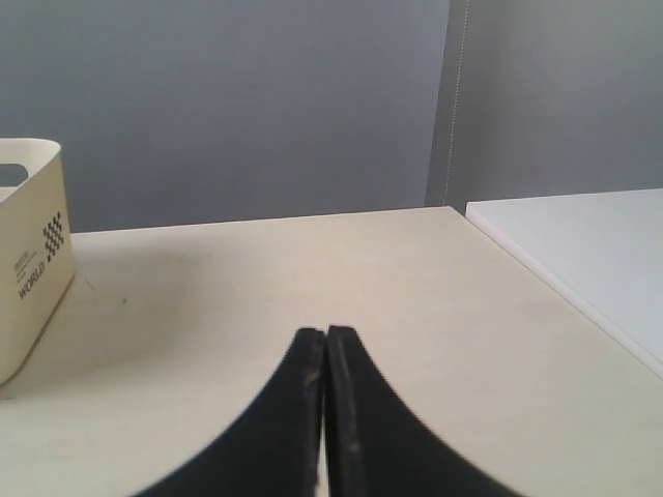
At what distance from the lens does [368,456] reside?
0.068 meters

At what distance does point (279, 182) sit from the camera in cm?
96.4

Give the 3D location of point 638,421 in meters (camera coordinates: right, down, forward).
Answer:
(0.226, 0.144, 0.377)

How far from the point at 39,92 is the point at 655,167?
41.90 inches

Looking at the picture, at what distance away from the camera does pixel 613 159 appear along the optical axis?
0.978m

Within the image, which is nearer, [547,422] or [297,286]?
[547,422]

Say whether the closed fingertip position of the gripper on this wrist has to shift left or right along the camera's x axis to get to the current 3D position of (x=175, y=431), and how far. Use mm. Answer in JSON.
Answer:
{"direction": "left", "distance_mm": 108}

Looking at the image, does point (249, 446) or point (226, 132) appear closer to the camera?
point (249, 446)

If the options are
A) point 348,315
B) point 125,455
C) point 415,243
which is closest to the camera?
point 125,455

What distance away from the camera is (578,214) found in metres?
0.692

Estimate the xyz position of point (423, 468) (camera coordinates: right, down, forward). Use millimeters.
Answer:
(12, 31, 65)

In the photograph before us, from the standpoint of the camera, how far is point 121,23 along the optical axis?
31.52 inches

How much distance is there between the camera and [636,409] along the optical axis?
0.388 m

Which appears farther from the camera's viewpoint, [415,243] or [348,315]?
[415,243]

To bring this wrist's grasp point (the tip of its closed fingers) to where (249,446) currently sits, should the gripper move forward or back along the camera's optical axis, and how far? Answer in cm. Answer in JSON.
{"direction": "back", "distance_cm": 5.0}

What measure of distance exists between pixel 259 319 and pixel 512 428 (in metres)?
0.234

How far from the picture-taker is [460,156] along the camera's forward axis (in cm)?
104.0

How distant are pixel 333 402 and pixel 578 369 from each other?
0.402m

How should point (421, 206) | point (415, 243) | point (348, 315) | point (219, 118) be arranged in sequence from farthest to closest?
point (421, 206), point (219, 118), point (415, 243), point (348, 315)

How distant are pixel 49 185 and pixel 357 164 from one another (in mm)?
602

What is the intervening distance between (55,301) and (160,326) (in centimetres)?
11.1

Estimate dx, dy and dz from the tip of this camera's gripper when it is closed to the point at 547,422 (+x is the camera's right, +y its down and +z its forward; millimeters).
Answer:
(159, 112, 255)

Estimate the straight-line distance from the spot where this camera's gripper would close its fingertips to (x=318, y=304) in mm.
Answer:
387

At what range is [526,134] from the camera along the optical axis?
101.8 cm

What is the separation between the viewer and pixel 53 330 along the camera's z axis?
1.520ft

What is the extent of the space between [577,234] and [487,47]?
46.3 cm

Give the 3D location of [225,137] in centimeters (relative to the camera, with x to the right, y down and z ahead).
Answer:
(-18.6, -15.8, 90.8)
